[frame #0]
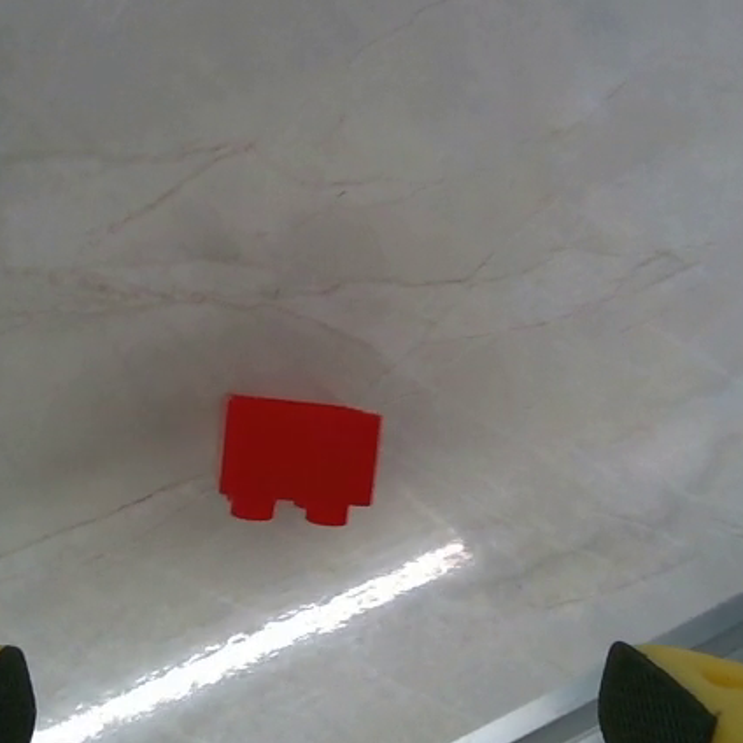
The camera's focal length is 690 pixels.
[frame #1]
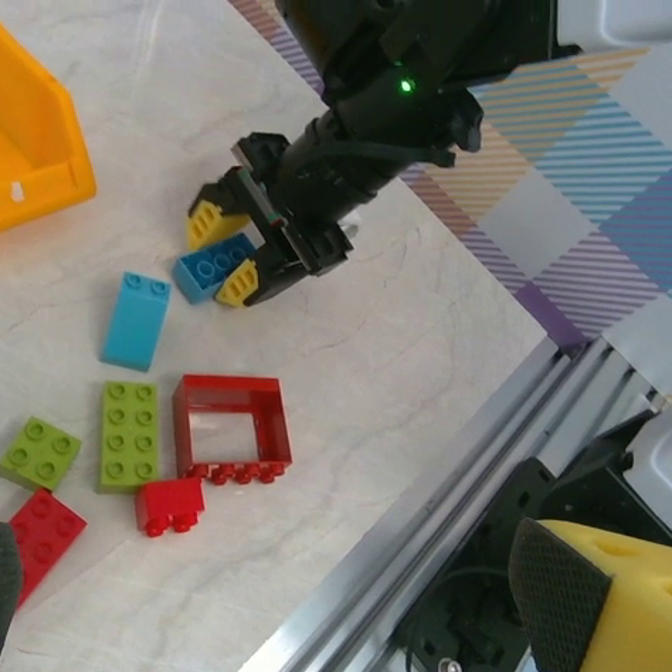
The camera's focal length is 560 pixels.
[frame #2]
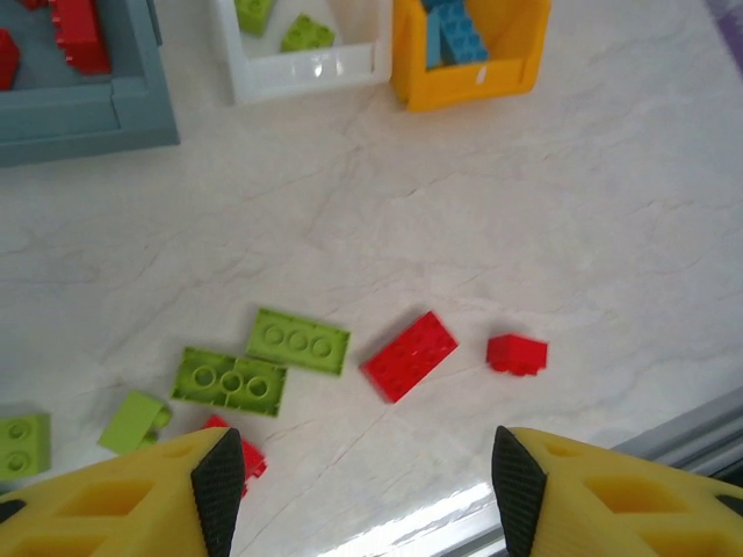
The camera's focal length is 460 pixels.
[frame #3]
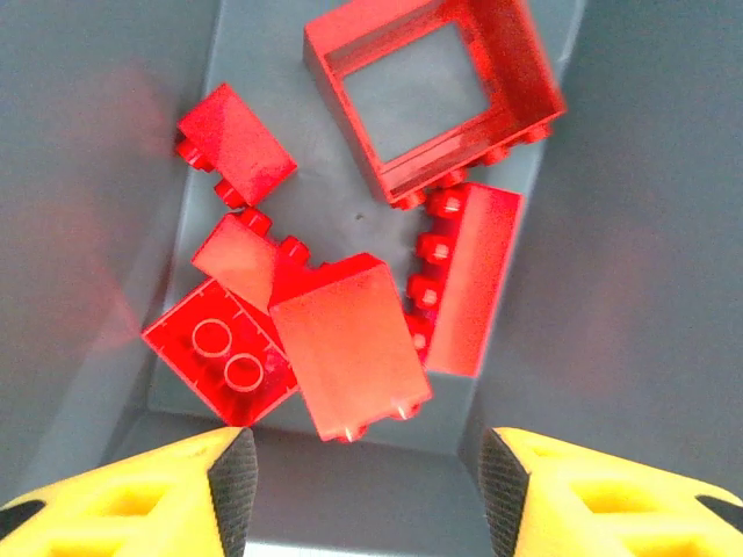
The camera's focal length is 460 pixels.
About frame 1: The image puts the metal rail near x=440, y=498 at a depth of 42 cm.
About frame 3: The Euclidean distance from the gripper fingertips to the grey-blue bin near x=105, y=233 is 8 cm.
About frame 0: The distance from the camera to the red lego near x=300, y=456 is 14 cm.
